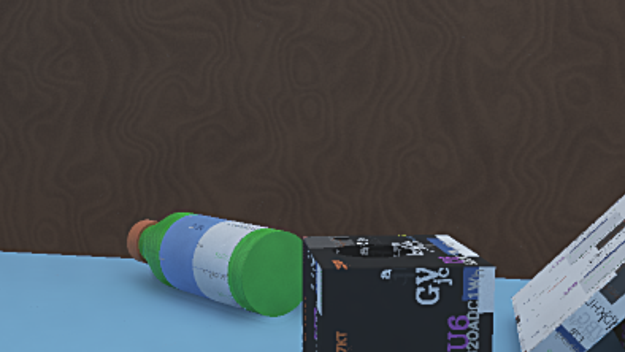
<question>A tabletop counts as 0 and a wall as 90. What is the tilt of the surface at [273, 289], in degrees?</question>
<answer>roughly 90°</answer>
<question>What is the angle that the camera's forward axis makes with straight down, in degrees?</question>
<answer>roughly 85°</answer>
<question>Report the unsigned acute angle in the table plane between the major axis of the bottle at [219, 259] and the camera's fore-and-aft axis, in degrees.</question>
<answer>roughly 38°</answer>
